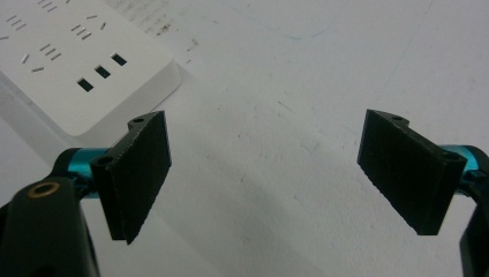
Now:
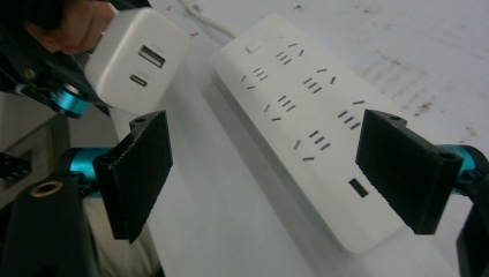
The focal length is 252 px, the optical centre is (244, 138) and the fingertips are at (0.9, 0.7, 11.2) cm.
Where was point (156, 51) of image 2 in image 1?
out of view
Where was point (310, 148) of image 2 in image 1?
[40, 60]
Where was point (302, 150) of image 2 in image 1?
[31, 63]
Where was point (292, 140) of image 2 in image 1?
[20, 55]
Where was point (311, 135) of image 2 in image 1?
[42, 49]
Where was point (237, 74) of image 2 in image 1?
out of view
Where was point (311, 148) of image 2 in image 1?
[42, 59]
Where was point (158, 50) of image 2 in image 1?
out of view
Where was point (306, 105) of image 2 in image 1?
[38, 23]
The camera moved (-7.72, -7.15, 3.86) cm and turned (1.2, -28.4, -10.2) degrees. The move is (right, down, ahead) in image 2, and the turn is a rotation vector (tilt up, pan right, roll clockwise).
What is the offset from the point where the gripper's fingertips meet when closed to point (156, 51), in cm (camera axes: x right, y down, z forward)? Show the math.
In image 1: out of view, so can't triangulate
Depth ≈ 14.8 cm
Right of the camera = (x - centre x) · depth / focal length = (156 - 244) · 14.8 / 252 = -5.2 cm
Down from the camera = (y - centre y) · depth / focal length = (51 - 138) · 14.8 / 252 = -5.1 cm
From the fingertips = (right, down, depth) - fingertips = (-5.2, -5.1, 14.8) - (0.9, 0.7, 11.2) = (-6.1, -5.8, 3.6) cm
Between the fingers? no
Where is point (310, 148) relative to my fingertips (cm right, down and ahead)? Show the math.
In image 1: (40, 60)
Lens distortion: small
Corrected for the turn = (40, 60) rotated by (-1.2, 28.4, 10.2) degrees = (209, 63)
Disparity in x = 209 - 310 = -101 px
Pixels from centre = 209 - 244 = -35 px
Depth = (focal length · move right - pixels from centre · move ahead) / disparity = (252 · (-7.72) - (-35) · 3.86) / (-101) = (-1945.44 - (-135.1)) / (-101) = -1810.34 / (-101) = 17.9 cm
Right of the camera = (x - centre x) · depth / focal length = (310 - 244) · 17.9 / 252 = 4.7 cm
Down from the camera = (y - centre y) · depth / focal length = (148 - 138) · 17.9 / 252 = 0.7 cm
From the fingertips = (right, down, depth) - fingertips = (4.7, 0.7, 17.9) - (0.9, 0.7, 11.2) = (3.8, 0.0, 6.7) cm
Between the fingers? no
